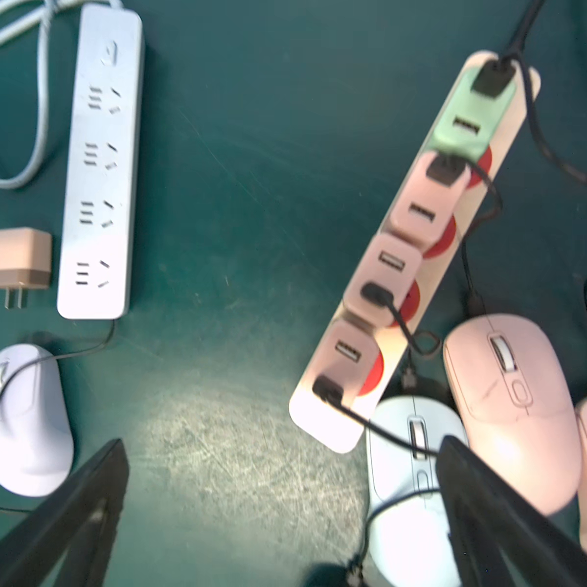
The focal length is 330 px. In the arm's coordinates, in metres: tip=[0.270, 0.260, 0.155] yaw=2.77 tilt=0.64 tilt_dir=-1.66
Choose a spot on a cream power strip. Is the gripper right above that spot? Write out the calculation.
Cream power strip: at (324, 432)
Where the gripper would land: (319, 394)
Gap right in the picture ≈ 0.002 m
Gap up in the picture ≈ -0.023 m
Picture right, in the arm's axes = (cos(yaw), sin(yaw)) = (cos(2.77), sin(2.77)) = (-0.932, 0.363)
Picture up, in the arm's axes = (-sin(yaw), cos(yaw)) = (-0.363, -0.932)
Move = gap right × picture right + gap up × picture up = 0.002 × (-0.932, 0.363) + (-0.023) × (-0.363, -0.932) = (0.006, 0.022) m
New position = tip + move = (0.270, 0.260) + (0.006, 0.022) = (0.276, 0.282) m
Length of the move = √(0.006² + 0.022²) = 0.023 m
Lined up (within 0.02 m)? 0.023 ≥ 0.02, so no
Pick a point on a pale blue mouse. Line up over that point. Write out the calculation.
Pale blue mouse: at (398, 534)
Where the gripper would land: (319, 394)
Gap right in the picture ≈ 0.044 m
Gap up in the picture ≈ -0.072 m
Picture right, in the arm's axes = (cos(yaw), sin(yaw)) = (cos(2.77), sin(2.77)) = (-0.932, 0.363)
Picture up, in the arm's axes = (-sin(yaw), cos(yaw)) = (-0.363, -0.932)
Move = gap right × picture right + gap up × picture up = 0.044 × (-0.932, 0.363) + (-0.072) × (-0.363, -0.932) = (-0.015, 0.083) m
New position = tip + move = (0.270, 0.260) + (-0.015, 0.083) = (0.255, 0.343) m
Length of the move = √((-0.015)² + 0.083²) = 0.084 m
Lined up to begin with (within 0.02 m)? 0.084 ≥ 0.02, so no
